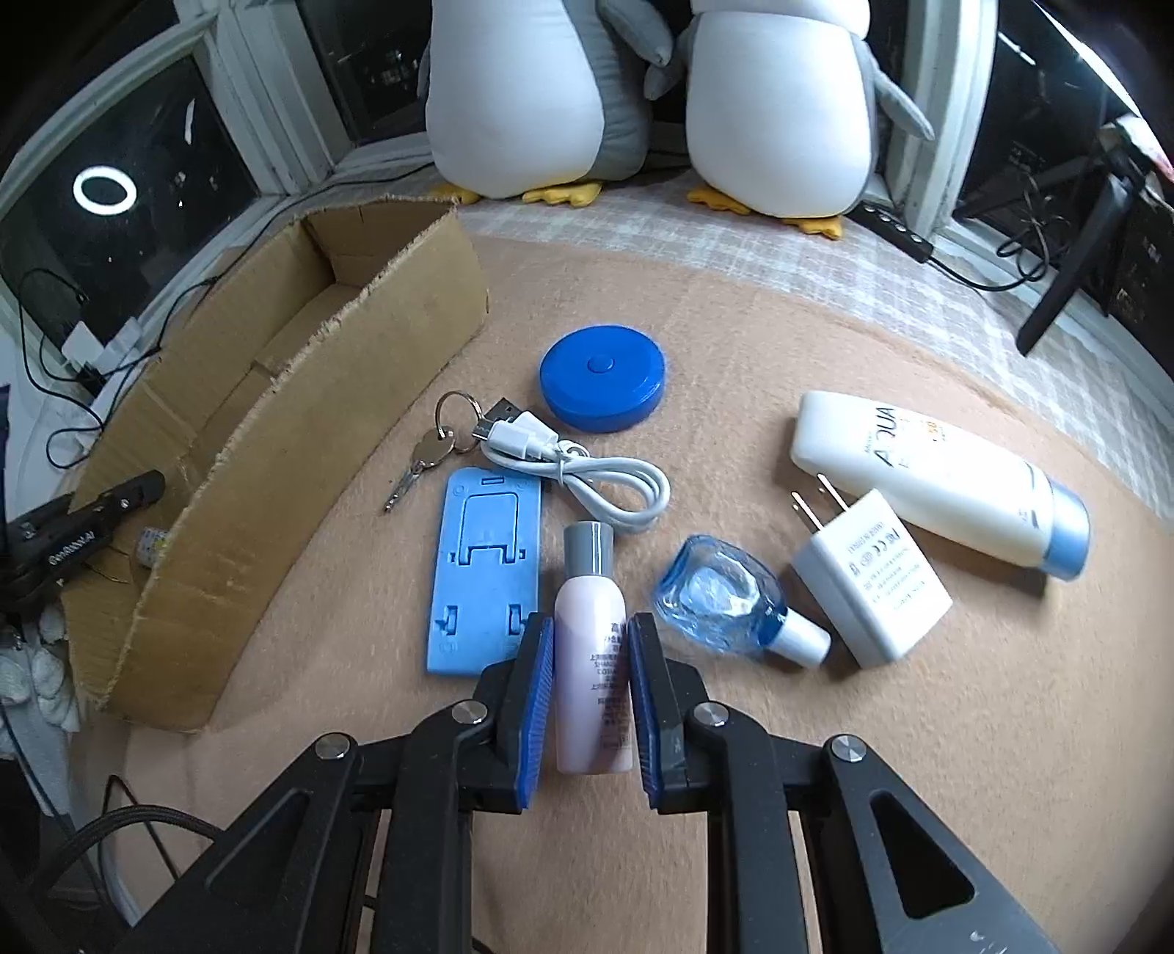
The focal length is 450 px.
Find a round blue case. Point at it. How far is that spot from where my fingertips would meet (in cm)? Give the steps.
Where the fingertips would meet: pixel (593, 635), depth ~ 12.9 cm
Round blue case: pixel (602, 375), depth ~ 16.9 cm
Ahead = object depth - fingertip depth = 16.9 - 12.9 = 4.0 cm
Right of the fingertips ~ 0.4 cm
Down from the fingertips ~ -8.8 cm
Distance = sqrt(ahead**2 + right**2 + down**2) = sqrt(4.0**2 + 0.4**2 + (-8.8)**2) = 9.7 cm
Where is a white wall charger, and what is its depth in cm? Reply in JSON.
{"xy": [870, 573], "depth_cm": 11.4}
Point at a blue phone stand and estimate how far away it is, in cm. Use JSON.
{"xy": [481, 573], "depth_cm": 14.7}
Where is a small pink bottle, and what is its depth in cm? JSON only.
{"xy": [593, 639], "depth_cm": 11.5}
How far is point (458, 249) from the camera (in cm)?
16.1
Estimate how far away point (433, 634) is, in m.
0.14
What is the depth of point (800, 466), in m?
0.14
